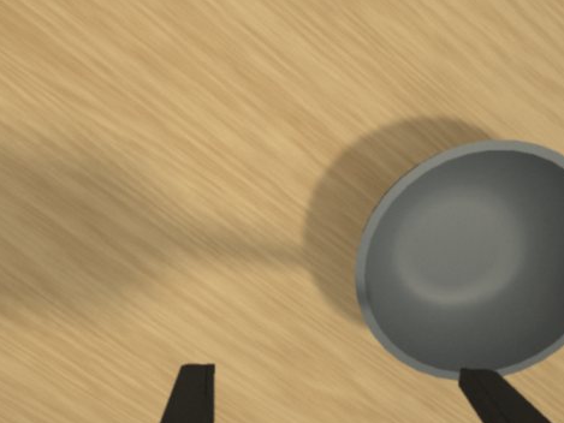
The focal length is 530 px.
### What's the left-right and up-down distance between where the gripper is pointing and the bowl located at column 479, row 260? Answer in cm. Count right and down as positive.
[5.9, -0.7]

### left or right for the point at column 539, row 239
right

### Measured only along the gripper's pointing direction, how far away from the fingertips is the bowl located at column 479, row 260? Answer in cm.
5.2

